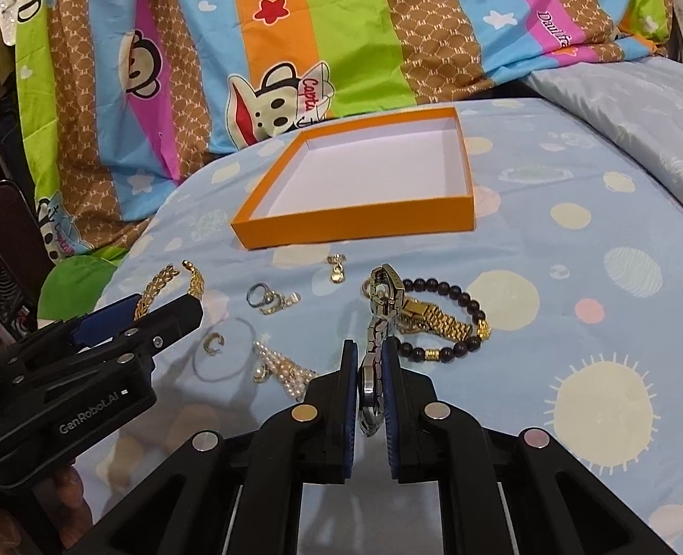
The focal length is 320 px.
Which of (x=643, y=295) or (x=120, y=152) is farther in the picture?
(x=120, y=152)

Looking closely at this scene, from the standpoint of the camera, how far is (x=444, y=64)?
434 mm

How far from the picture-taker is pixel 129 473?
0.546 ft

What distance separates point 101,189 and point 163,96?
25.1 cm

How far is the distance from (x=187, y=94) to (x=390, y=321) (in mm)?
699

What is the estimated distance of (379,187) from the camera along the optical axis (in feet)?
1.001

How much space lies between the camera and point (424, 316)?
0.580ft

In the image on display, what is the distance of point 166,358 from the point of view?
0.233 metres

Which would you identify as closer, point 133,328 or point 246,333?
point 133,328

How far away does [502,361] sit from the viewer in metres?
0.154

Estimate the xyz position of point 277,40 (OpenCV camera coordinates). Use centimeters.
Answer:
(-12.9, -43.5, 46.9)

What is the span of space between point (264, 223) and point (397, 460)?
0.776 feet

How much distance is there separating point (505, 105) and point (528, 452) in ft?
1.601

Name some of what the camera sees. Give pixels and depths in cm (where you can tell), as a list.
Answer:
- empty orange box (357, 226): 24.8 cm
- dark bead bracelet (474, 306)
- silver watch (380, 327): 14.4 cm
- pale grey quilt (679, 120)

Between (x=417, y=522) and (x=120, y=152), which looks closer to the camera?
(x=417, y=522)

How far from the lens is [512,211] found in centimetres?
22.7

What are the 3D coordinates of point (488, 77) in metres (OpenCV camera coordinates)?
(0.241, -0.338, 0.424)

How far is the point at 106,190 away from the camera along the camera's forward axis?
53.3cm
